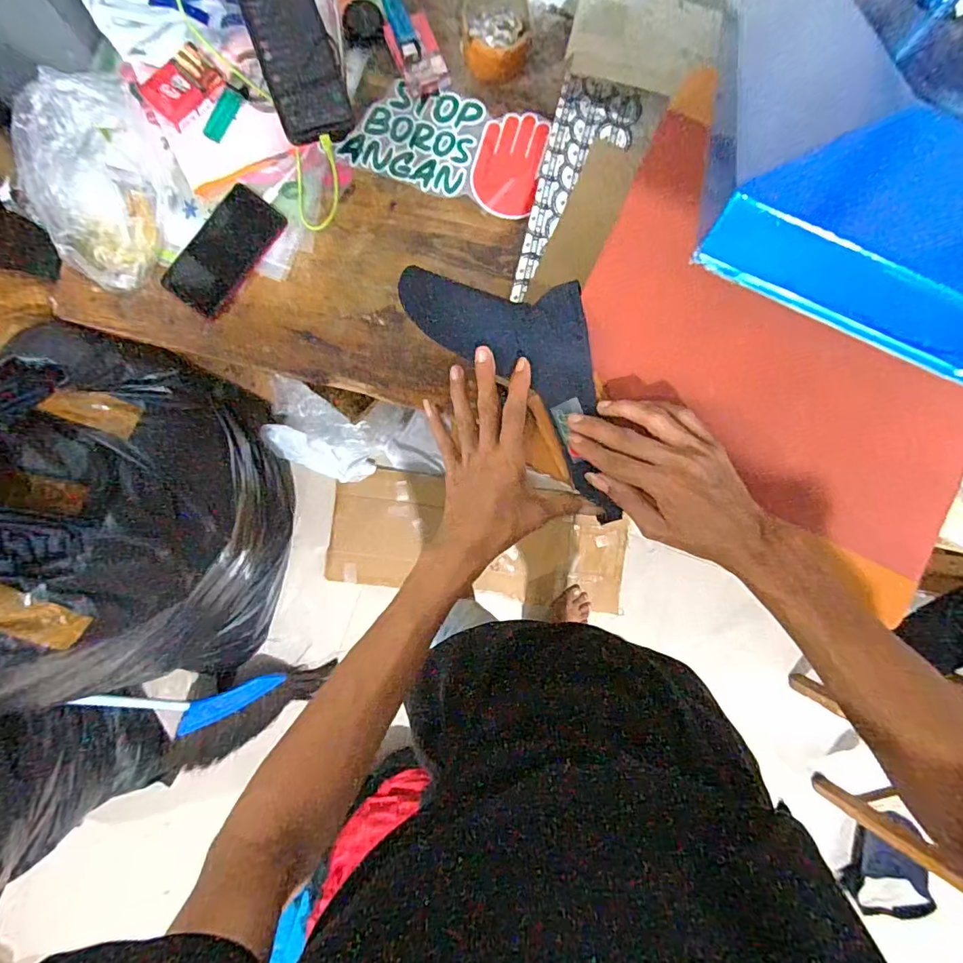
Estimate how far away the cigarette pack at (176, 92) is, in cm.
59.8
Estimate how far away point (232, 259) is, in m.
0.606
